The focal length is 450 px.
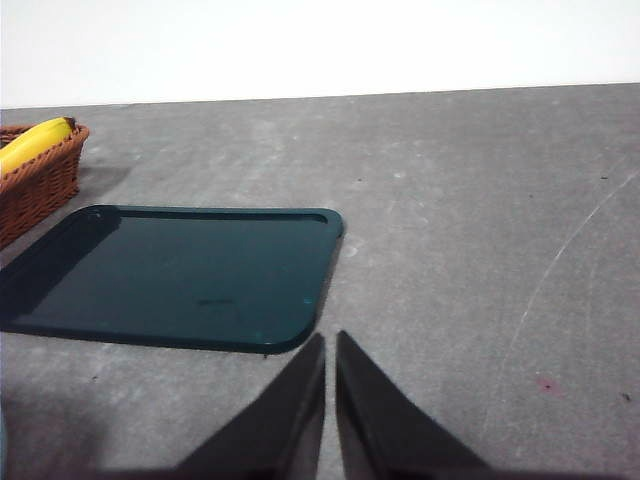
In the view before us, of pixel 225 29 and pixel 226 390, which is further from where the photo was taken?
pixel 225 29

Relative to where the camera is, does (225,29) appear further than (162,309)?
Yes

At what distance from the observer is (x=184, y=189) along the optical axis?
483 mm

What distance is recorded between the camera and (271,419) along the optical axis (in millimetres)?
79

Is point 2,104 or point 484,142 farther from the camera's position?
point 2,104

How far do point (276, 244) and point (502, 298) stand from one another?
176mm

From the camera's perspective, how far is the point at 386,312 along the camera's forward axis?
0.298 meters

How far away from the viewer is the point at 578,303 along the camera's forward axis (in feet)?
0.948

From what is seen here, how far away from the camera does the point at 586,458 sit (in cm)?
20.6

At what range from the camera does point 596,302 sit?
288mm

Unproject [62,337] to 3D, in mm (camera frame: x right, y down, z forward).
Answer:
(-180, 67, 307)

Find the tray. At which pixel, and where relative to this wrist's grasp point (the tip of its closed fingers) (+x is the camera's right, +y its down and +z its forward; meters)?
[171, 275], offset (-0.122, -0.001, 0.226)

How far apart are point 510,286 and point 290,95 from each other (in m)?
0.518

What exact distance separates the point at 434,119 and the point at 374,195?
213mm

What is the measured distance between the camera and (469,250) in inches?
13.61

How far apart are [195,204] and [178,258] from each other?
99mm

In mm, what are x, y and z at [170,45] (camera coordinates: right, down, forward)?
(-245, -301, 706)

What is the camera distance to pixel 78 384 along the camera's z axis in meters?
0.272
